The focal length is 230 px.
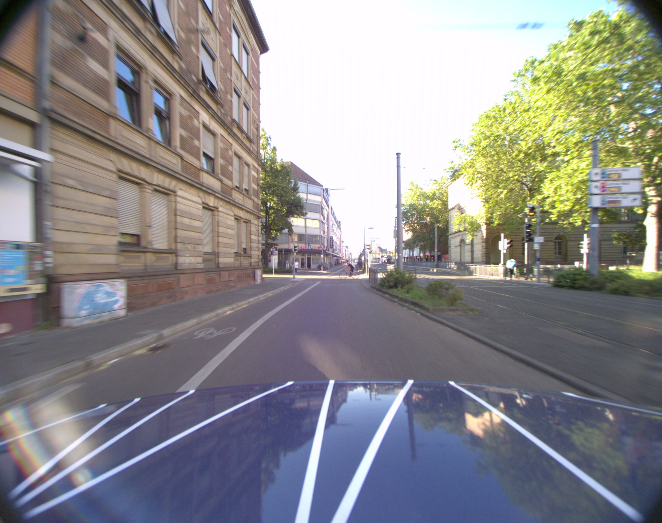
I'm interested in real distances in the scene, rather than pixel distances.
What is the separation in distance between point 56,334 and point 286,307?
5635 millimetres

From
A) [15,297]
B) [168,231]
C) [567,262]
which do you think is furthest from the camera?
[567,262]

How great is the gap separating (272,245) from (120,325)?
28666 mm

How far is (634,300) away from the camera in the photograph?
844 centimetres

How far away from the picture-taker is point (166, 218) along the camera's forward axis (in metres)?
8.66

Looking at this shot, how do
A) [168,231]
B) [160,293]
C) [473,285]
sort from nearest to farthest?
[160,293] → [168,231] → [473,285]

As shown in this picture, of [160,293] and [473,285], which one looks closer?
[160,293]

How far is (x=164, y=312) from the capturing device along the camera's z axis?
292 inches

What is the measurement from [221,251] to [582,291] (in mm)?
16597

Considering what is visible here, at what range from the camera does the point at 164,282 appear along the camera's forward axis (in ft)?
27.0

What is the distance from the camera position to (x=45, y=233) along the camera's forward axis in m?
5.04

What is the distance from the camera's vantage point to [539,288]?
13561 mm

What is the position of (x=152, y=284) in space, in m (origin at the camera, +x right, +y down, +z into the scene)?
(-5.97, 0.66, 7.69)

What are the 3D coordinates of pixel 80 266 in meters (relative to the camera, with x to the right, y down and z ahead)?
(-6.23, 0.07, 5.75)

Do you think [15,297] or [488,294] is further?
[488,294]

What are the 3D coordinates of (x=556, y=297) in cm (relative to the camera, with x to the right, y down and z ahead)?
(1005, 147, 1040)

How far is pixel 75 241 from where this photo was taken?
222 inches

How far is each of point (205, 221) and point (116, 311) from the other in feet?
19.3

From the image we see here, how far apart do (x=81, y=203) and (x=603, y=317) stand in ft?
46.7

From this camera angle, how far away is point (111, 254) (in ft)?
21.2

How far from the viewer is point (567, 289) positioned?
1055 cm

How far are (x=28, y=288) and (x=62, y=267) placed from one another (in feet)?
3.11

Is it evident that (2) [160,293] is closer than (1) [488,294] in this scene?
Yes
